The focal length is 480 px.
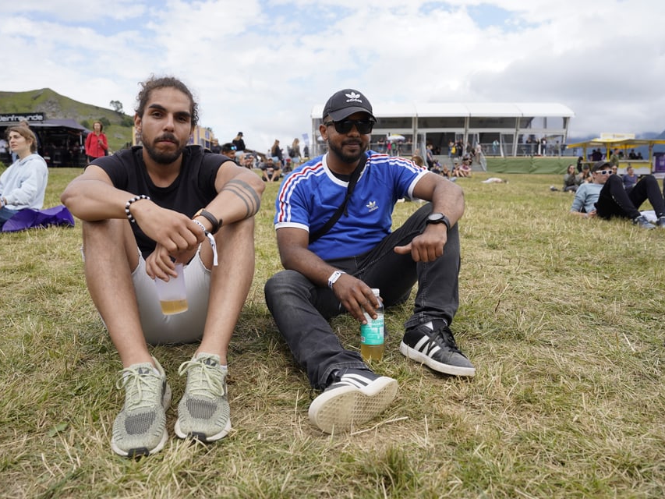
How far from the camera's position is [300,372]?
101 inches

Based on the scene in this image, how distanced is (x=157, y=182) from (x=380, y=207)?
1384 millimetres

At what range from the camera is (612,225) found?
286 inches

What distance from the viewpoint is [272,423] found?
6.67ft

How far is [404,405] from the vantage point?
2.17m

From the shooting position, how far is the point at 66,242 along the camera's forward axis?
19.5ft

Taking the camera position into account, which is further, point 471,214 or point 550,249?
point 471,214

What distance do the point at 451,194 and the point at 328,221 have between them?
775 millimetres

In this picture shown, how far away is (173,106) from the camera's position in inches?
101

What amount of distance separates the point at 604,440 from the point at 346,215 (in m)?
1.83

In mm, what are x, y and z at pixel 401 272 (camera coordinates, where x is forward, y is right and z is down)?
(3006, 432, 143)

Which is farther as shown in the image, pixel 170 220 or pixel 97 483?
pixel 170 220

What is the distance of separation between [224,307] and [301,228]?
83 cm

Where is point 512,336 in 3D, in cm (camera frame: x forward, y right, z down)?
(309, 114, 55)

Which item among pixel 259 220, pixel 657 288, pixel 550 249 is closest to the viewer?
pixel 657 288

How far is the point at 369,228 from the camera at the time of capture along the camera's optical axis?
10.4 feet

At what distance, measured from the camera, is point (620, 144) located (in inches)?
1203

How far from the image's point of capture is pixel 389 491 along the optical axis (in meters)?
1.60

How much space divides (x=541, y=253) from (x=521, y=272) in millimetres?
952

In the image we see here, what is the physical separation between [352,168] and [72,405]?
2072 mm

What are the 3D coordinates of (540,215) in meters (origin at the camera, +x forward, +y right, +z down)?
(8.88, 3.80, -0.62)

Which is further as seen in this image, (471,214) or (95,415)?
(471,214)

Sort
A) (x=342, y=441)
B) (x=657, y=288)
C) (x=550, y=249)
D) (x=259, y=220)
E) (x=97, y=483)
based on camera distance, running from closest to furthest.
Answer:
(x=97, y=483)
(x=342, y=441)
(x=657, y=288)
(x=550, y=249)
(x=259, y=220)
